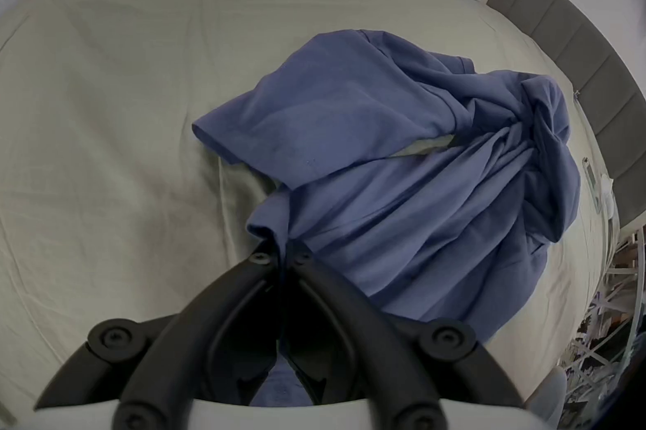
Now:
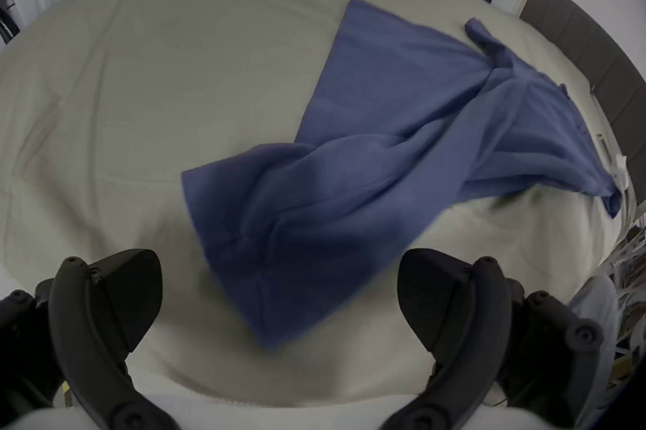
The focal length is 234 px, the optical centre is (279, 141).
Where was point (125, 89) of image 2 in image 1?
out of view
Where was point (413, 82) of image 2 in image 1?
hidden
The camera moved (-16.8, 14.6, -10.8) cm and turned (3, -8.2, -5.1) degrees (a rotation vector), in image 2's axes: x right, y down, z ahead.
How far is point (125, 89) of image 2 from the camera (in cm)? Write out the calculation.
In image 1: out of view, so can't triangulate
Estimated depth ≈ 18.5 cm
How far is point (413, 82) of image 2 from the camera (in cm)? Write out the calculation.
In image 1: hidden, so can't triangulate
Estimated depth ≈ 20.4 cm
